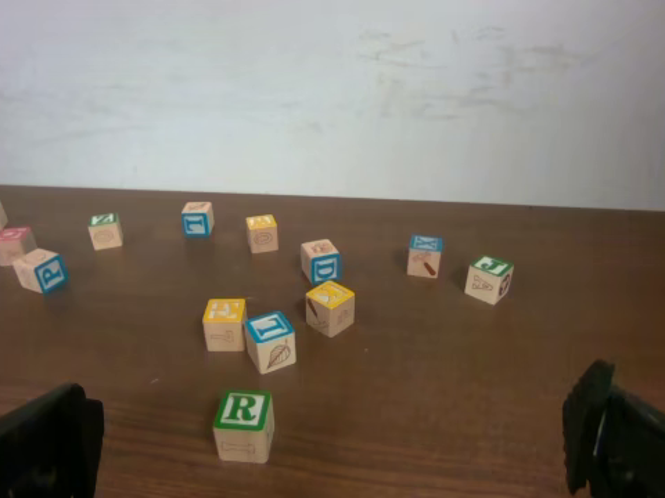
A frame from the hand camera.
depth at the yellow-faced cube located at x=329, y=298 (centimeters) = 37.0
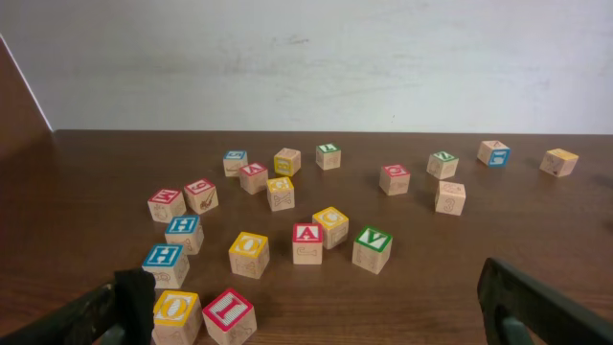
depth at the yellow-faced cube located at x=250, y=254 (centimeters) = 29.3
